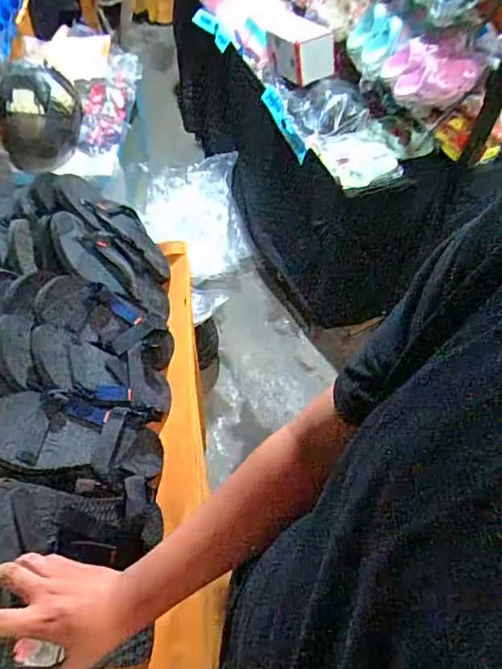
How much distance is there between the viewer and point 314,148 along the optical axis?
1438mm

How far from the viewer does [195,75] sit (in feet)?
7.13

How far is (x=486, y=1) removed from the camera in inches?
40.55

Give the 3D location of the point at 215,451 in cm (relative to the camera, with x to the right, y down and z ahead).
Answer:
(-11.7, 38.2, 161.0)

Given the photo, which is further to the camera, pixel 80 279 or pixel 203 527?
pixel 80 279

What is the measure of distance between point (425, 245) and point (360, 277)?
0.23 meters

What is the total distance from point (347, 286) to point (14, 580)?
4.659ft

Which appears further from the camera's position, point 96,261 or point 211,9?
point 211,9

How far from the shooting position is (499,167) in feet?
4.75

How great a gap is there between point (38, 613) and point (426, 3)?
4.459 feet

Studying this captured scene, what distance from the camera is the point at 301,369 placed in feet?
5.89

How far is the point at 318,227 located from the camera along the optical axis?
5.300 ft

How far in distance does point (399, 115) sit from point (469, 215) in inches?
15.15

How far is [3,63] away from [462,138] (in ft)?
4.33

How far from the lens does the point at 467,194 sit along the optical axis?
1.49 m

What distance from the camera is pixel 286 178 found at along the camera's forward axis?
1605 mm

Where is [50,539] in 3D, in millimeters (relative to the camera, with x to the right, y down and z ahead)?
(-247, 253, 607)

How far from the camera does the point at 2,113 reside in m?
1.41

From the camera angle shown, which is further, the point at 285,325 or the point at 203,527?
the point at 285,325

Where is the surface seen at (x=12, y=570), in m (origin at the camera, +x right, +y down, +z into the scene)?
(-0.252, 0.249, 0.522)

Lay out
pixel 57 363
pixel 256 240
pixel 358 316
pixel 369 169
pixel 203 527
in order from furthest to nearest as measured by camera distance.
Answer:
1. pixel 256 240
2. pixel 358 316
3. pixel 369 169
4. pixel 57 363
5. pixel 203 527

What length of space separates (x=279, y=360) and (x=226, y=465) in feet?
1.44

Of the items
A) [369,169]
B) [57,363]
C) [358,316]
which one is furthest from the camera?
[358,316]
